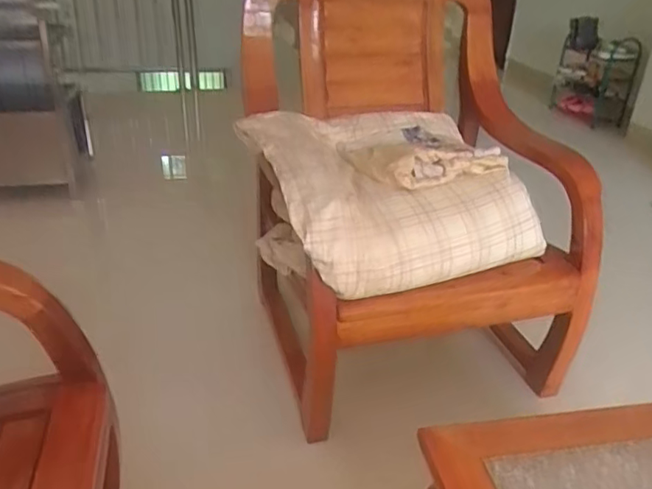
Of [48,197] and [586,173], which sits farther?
[48,197]

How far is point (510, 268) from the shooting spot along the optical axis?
1143 mm

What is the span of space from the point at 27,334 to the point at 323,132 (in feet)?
2.498

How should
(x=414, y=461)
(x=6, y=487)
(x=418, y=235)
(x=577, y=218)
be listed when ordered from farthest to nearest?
(x=414, y=461)
(x=577, y=218)
(x=418, y=235)
(x=6, y=487)

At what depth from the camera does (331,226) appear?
3.254 ft

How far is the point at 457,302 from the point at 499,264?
0.119 m

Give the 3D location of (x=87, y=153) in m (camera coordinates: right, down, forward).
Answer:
(-1.121, -0.427, 2.708)

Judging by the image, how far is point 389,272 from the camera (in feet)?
3.385

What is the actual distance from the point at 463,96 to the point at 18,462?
1211 mm

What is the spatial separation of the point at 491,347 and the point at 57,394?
919 mm

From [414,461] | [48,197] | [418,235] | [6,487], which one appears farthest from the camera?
[48,197]

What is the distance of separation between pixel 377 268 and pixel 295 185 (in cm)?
21.2

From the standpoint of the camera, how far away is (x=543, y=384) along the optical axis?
52.31 inches

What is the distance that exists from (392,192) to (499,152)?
0.253m

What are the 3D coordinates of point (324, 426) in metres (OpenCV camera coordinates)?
(-0.003, 0.384, 1.214)

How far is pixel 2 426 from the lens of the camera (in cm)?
78.5

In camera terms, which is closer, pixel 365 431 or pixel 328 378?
pixel 328 378

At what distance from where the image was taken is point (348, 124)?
4.288ft

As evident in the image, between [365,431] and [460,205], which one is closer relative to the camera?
[460,205]

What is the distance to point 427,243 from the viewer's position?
3.423ft

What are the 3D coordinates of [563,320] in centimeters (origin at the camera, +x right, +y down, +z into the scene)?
(52.3, 16.8, 127.0)

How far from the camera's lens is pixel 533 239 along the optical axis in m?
1.155

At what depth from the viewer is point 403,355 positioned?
4.469 ft
